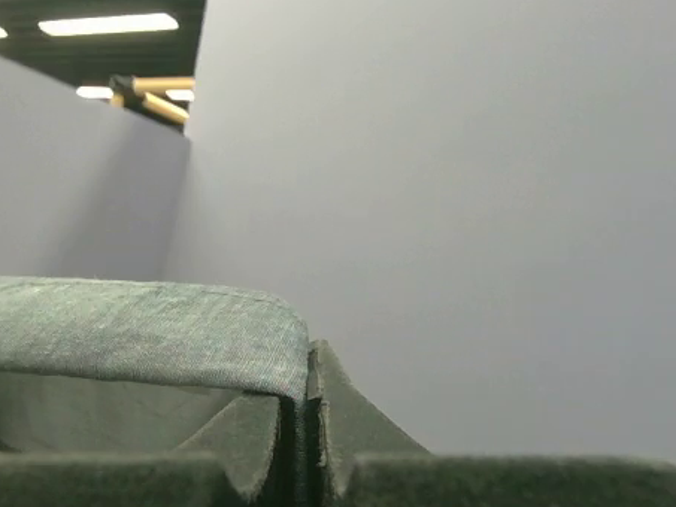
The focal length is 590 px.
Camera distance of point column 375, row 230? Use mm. 723 mm
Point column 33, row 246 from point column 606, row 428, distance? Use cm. 69 cm
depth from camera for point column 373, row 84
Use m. 0.76 m
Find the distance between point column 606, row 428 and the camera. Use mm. 563 mm
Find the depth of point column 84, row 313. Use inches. 5 in
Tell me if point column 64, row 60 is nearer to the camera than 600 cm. Yep
